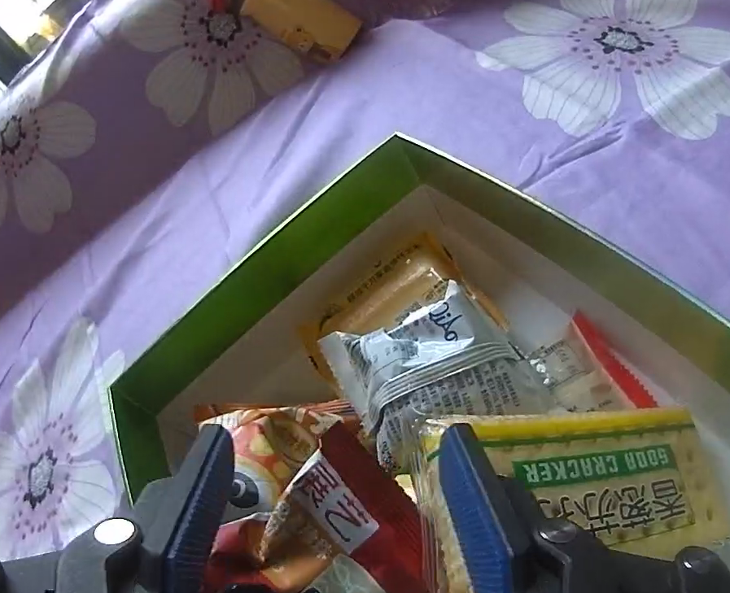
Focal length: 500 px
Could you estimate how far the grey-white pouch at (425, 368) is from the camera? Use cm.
Maybe 16.9 cm.
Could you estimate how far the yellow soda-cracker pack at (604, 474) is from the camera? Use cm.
Maybe 12.7 cm.
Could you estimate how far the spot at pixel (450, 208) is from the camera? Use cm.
Maybe 25.2 cm.
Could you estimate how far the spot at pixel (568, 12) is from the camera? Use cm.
Maybe 37.3 cm.
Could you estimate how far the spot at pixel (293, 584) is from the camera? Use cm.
Maybe 12.0 cm.
